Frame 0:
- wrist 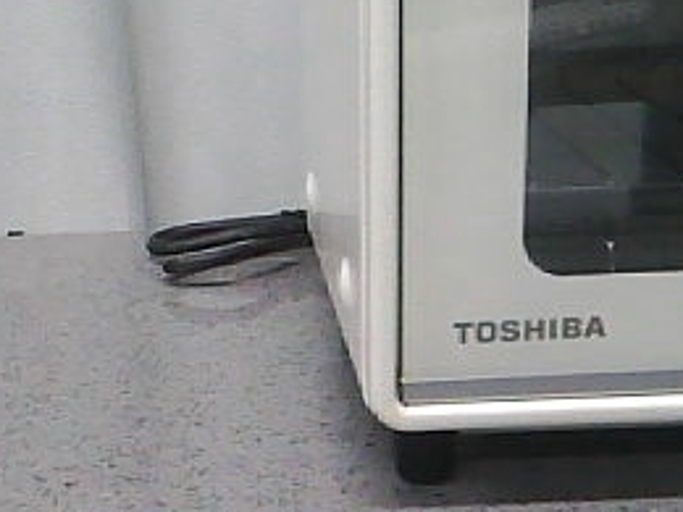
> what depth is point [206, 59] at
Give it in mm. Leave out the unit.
676
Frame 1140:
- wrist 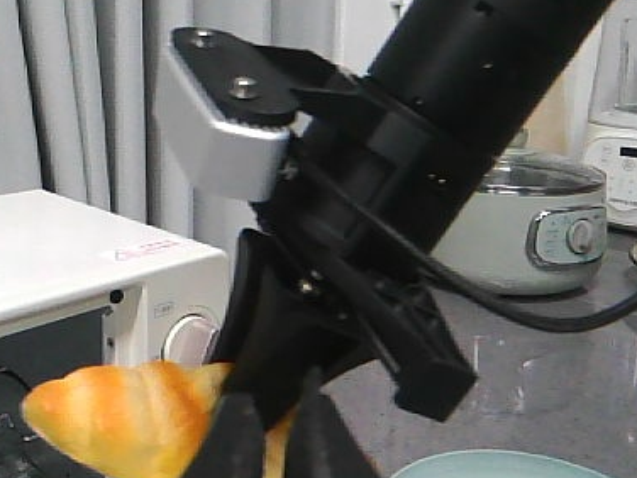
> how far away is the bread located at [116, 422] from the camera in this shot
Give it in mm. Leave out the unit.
301
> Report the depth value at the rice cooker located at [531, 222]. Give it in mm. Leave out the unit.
968
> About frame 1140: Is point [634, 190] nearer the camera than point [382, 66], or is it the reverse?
point [382, 66]
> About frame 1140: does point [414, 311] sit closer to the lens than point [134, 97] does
yes
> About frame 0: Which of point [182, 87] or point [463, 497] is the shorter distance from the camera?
point [463, 497]
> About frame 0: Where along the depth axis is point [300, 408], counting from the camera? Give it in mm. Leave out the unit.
449
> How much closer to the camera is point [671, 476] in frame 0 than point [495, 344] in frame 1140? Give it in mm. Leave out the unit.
456
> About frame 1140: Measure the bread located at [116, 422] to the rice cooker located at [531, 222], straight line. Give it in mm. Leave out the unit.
743
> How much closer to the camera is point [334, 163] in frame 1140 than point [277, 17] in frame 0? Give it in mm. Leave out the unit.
398
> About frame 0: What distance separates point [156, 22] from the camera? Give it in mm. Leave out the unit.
669
